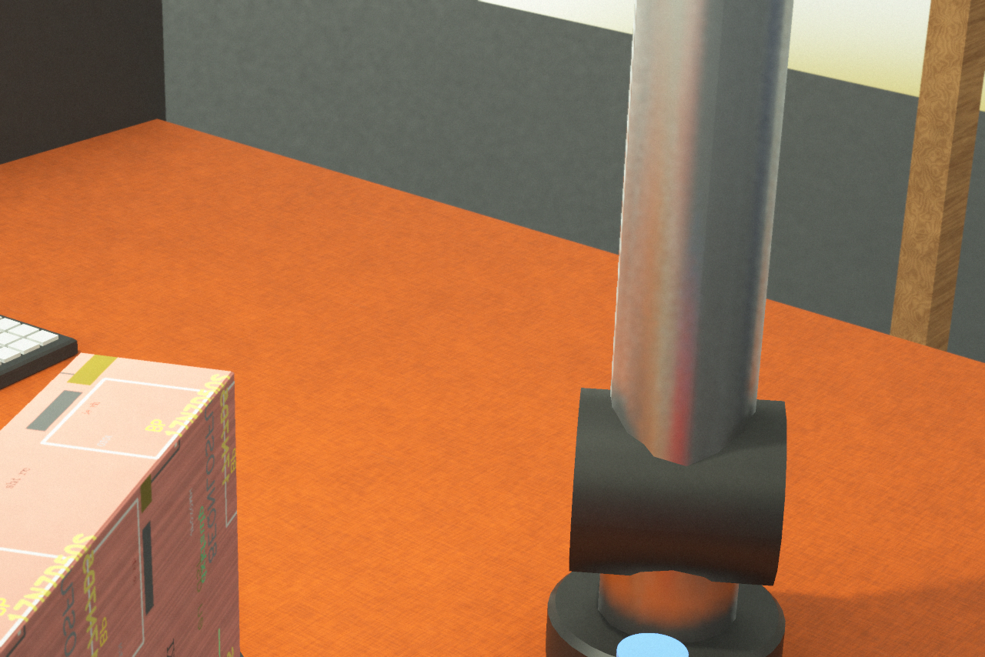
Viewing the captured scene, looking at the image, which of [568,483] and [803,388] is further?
[803,388]

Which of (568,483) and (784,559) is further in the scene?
(568,483)

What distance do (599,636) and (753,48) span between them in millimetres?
329

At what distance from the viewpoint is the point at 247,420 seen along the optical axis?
53.70 inches

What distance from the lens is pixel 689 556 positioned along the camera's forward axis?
3.354ft

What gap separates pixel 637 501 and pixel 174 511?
418 mm

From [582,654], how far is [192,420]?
45.4 centimetres

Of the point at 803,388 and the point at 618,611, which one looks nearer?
the point at 618,611

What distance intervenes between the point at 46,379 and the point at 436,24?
15.683 feet

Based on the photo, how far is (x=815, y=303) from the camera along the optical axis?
4089 mm

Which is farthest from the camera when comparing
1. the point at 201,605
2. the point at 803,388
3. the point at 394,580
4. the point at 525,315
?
the point at 525,315

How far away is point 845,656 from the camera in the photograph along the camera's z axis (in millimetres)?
1112

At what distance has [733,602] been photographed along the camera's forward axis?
106.9cm

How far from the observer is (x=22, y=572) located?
1.803 ft

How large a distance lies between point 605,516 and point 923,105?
1.35m

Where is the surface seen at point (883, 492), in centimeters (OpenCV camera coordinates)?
(25.6, 10.8, 129.6)

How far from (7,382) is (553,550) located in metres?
0.43

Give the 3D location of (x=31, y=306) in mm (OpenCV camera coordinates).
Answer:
(-359, -17, 1536)

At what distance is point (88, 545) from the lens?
1.855 feet

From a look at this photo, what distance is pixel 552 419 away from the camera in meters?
1.38

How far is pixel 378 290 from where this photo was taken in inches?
62.62

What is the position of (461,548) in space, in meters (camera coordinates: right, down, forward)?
(-0.019, 0.135, 1.210)

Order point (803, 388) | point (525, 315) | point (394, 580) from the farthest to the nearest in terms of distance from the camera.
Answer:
point (525, 315), point (803, 388), point (394, 580)
